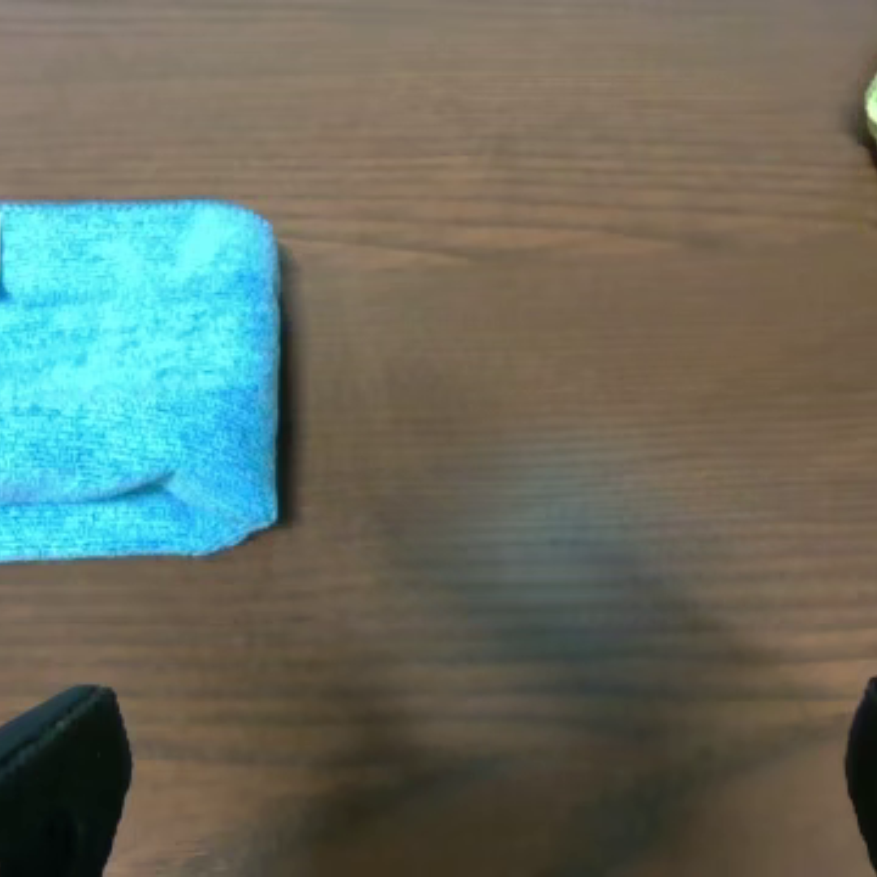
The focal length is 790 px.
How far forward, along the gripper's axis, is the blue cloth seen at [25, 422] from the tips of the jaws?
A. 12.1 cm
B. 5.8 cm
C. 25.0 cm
A.
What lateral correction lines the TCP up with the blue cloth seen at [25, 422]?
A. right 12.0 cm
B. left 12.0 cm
B.
